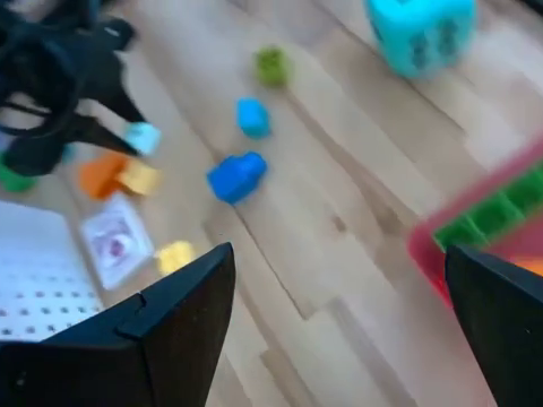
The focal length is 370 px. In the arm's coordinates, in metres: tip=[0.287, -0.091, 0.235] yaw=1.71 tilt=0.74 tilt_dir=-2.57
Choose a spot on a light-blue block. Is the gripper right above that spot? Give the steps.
Light-blue block: at (422, 27)
Going straight down, the gripper lands at: (424, 298)
Offset right in the image ≈ 0.024 m
Offset up in the image ≈ 0.218 m
Image right, in the arm's axes = (cos(yaw), sin(yaw)) = (cos(1.71), sin(1.71)) = (-0.139, 0.990)
Image up, in the arm's axes = (-sin(yaw), cos(yaw)) = (-0.990, -0.139)
Move = offset right × image right + offset up × image up = 0.024 × (-0.139, 0.990) + 0.218 × (-0.990, -0.139) = (-0.219, -0.007) m
Goal = tip + move = (0.287, -0.091) + (-0.219, -0.007) = (0.068, -0.098) m
Distance to move = √((-0.219)² + (-0.007)²) = 0.219 m
Lined up (within 0.02 m)? 0.219 ≥ 0.02, so no
